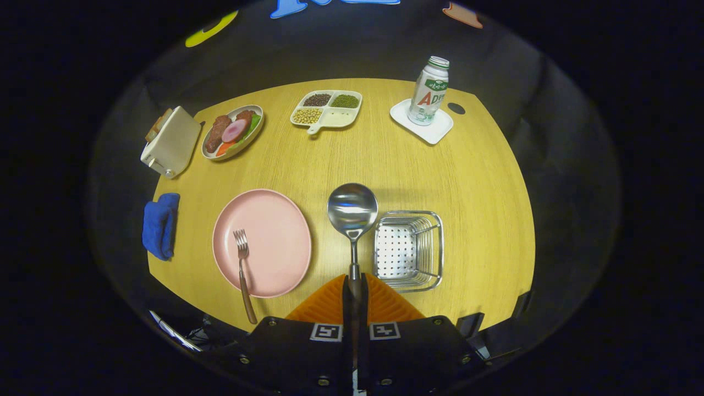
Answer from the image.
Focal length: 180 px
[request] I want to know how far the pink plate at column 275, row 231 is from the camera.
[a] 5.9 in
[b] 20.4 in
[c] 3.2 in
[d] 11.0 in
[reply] [d] 11.0 in
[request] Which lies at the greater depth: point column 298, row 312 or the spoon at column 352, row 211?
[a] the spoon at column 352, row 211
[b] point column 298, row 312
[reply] [a] the spoon at column 352, row 211
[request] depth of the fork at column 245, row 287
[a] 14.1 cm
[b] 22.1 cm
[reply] [b] 22.1 cm
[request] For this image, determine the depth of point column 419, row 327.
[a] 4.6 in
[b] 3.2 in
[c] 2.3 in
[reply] [c] 2.3 in
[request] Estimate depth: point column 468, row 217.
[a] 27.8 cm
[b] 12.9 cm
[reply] [a] 27.8 cm
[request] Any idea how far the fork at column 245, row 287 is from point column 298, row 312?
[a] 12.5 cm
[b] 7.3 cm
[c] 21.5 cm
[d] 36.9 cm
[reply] [c] 21.5 cm
